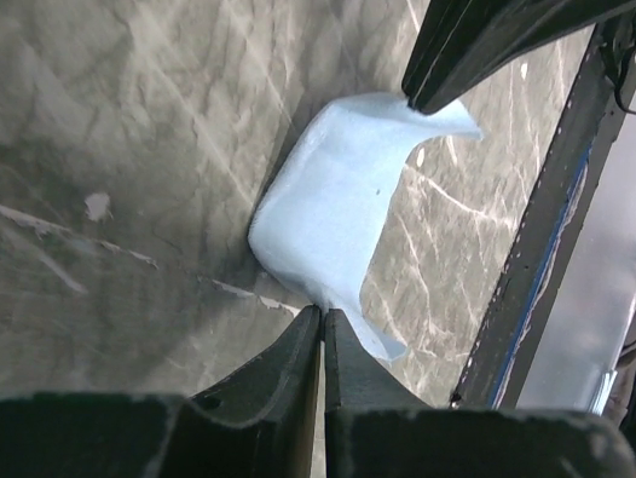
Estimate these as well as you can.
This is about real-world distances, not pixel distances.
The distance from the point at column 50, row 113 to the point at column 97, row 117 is 0.4 inches.
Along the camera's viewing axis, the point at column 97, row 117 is 4.7 inches out.
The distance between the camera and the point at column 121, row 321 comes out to 5.3 inches.
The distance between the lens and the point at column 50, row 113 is 4.4 inches.
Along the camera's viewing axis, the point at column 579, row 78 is 13.0 inches out.
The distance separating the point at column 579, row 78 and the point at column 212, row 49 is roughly 11.7 inches.
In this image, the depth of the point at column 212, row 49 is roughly 5.4 inches.
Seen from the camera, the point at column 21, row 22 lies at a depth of 4.1 inches.
